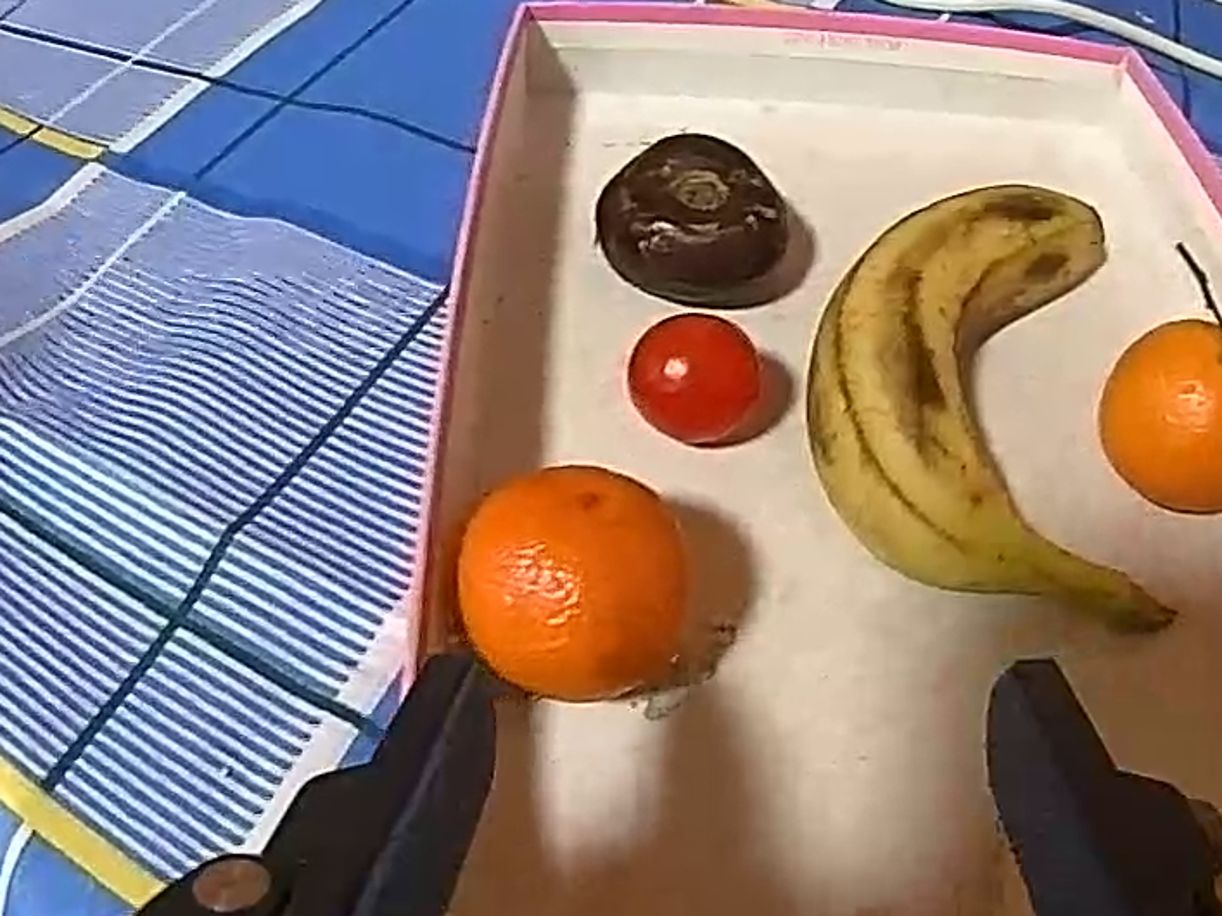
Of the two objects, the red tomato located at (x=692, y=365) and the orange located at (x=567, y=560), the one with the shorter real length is the red tomato.
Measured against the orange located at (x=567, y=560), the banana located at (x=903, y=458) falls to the right in the image.
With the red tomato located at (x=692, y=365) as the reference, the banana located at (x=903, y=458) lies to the right in the picture.
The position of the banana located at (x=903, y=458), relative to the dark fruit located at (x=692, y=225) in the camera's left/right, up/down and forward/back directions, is 40 millimeters to the right, 48 millimeters down and 38 millimeters back.
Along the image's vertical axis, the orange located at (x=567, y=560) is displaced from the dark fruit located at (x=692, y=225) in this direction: down.
